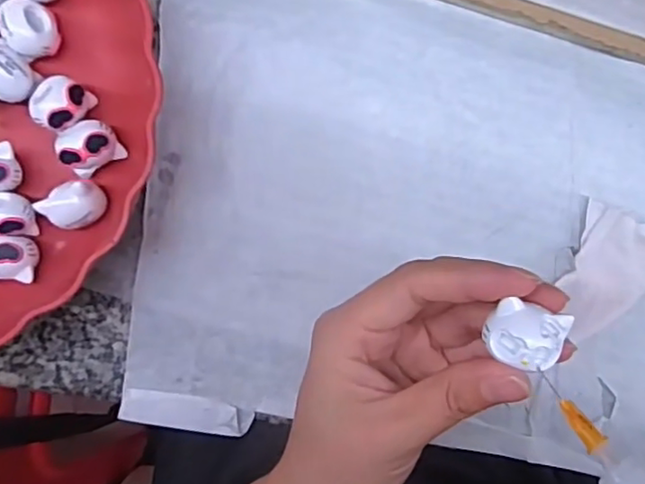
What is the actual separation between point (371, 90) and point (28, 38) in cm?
15.8

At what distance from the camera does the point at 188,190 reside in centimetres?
32.3

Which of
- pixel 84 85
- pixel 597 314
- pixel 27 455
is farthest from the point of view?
pixel 27 455

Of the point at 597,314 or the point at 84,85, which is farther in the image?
the point at 84,85

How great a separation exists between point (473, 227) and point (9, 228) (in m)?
0.219

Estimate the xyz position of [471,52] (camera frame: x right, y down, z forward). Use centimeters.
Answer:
(8.0, -10.1, 31.5)

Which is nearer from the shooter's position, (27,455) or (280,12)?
(280,12)

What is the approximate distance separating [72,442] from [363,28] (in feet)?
1.979

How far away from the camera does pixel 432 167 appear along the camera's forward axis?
316 millimetres

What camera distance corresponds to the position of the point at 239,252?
0.319 meters

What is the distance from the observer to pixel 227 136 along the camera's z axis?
1.052 ft

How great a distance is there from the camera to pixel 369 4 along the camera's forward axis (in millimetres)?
320

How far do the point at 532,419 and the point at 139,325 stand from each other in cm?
21.0

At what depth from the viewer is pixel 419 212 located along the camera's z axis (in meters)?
0.315

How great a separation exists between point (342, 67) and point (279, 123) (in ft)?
0.143

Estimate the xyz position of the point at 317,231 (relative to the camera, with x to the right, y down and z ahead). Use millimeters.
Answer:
(-1, -5, 320)

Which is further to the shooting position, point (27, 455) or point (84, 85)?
point (27, 455)

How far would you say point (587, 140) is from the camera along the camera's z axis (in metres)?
0.308

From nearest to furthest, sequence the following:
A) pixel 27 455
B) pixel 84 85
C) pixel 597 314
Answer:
pixel 597 314
pixel 84 85
pixel 27 455

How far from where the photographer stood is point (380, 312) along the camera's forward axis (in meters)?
0.194

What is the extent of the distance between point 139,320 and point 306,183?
0.108 meters

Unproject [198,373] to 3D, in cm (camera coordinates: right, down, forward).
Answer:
(-6.0, 6.8, 32.4)

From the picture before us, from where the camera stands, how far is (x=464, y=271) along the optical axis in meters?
0.178
